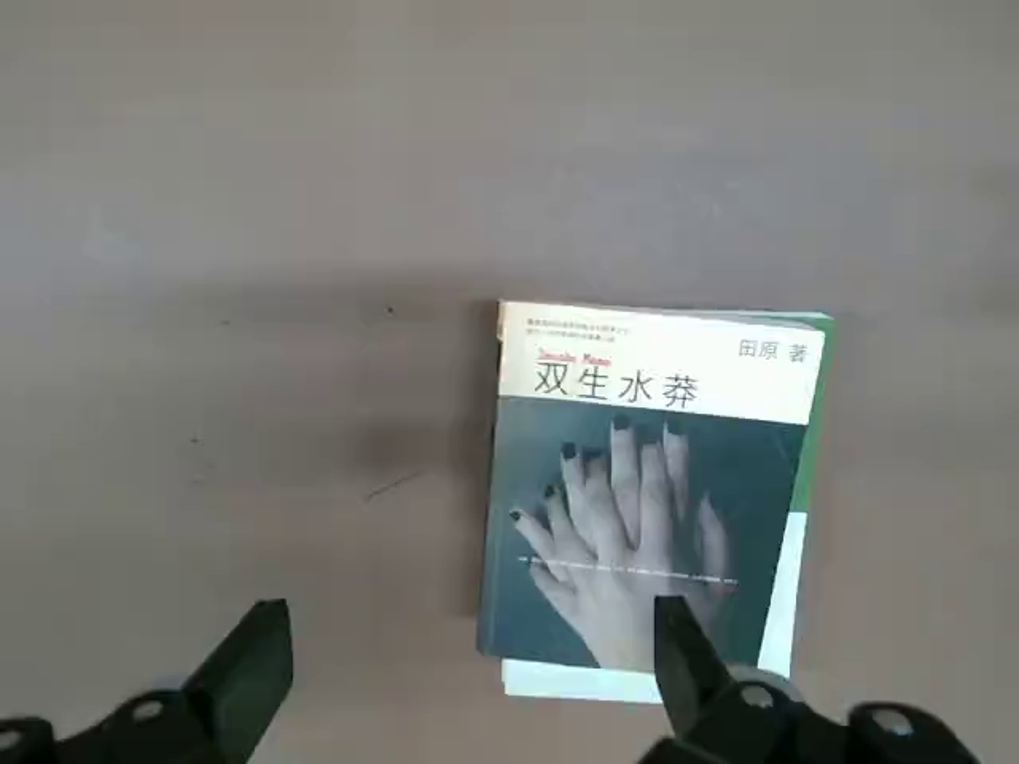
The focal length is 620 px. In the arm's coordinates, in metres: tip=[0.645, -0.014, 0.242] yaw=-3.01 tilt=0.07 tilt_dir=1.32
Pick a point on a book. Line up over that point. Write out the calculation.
Book: pixel (656, 436)
Going straight down, the gripper lands at: (506, 424)
Gap right in the image ≈ 0.081 m
Gap up in the image ≈ -0.008 m
Image right, in the arm's axes = (cos(yaw), sin(yaw)) = (cos(-3.01), sin(-3.01)) = (-0.991, -0.131)
Image up, in the arm's axes = (-sin(yaw), cos(yaw)) = (0.131, -0.991)
Move = gap right × image right + gap up × image up = 0.081 × (-0.991, -0.131) + (-0.008) × (0.131, -0.991) = (-0.081, -0.003) m
New position = tip + move = (0.645, -0.014) + (-0.081, -0.003) = (0.564, -0.017) m
Length of the move = √((-0.081)² + (-0.003)²) = 0.081 m
Lined up to begin with (within 0.02 m)? 0.081 ≥ 0.02, so no
